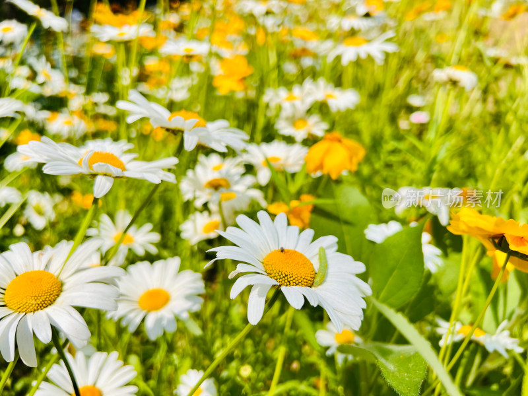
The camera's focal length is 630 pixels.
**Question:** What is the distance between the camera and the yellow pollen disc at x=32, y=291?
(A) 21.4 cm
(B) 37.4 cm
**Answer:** A

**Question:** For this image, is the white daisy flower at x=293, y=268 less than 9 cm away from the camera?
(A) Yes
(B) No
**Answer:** B

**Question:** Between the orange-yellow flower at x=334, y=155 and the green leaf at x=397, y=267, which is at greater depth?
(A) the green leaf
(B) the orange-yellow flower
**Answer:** B

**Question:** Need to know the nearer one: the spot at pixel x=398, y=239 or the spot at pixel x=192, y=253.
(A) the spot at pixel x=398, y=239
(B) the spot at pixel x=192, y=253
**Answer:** A

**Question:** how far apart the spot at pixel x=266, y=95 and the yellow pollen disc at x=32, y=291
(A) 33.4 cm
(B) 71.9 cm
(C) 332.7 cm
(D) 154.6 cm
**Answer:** A

